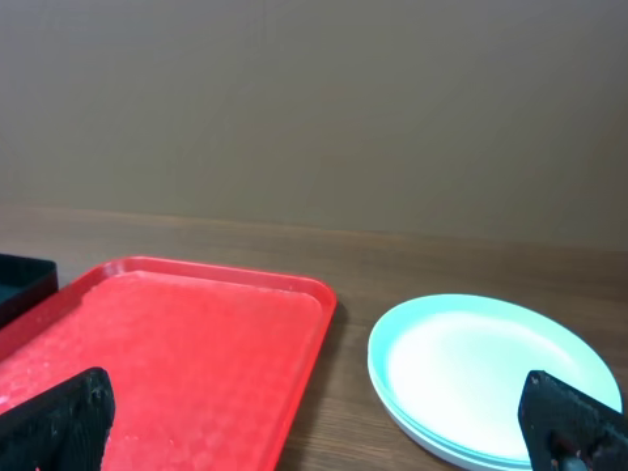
From where the camera stands, is pixel (484, 149) or pixel (89, 164) closer? Tell me briefly.
Pretty sure it's pixel (484, 149).
What's the z-distance of pixel (572, 132) from the camera? Tell me briefly.
The depth is 20.2 in.
Does pixel (34, 192) sit beyond the 17 in mark from the camera?
yes
